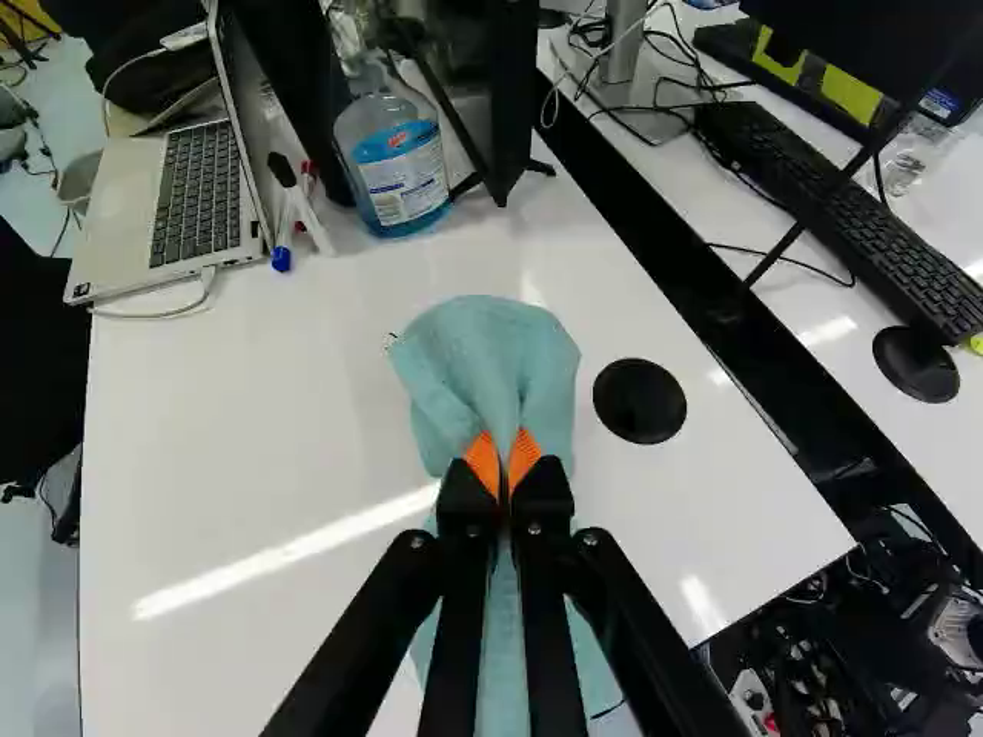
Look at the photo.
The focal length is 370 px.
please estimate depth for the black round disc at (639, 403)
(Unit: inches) 14.0 inches.
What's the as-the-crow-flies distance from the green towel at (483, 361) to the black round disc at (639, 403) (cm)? 21.3 centimetres.
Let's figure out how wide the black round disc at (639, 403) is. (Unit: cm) 8.8 centimetres.
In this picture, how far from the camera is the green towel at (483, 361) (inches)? 7.8 inches.
